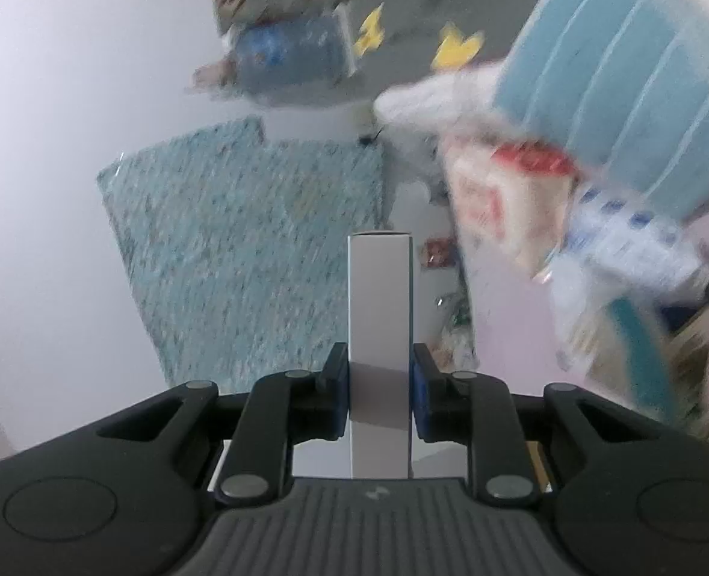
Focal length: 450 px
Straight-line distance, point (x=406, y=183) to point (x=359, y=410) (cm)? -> approximately 179.9cm
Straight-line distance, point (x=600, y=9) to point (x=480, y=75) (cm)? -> approximately 13.2cm
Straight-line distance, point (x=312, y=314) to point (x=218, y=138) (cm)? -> approximately 92.1cm
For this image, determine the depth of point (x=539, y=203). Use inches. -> approximately 12.7in
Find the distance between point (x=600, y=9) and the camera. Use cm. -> approximately 16.2cm
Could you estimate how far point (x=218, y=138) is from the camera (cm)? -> approximately 184.2cm
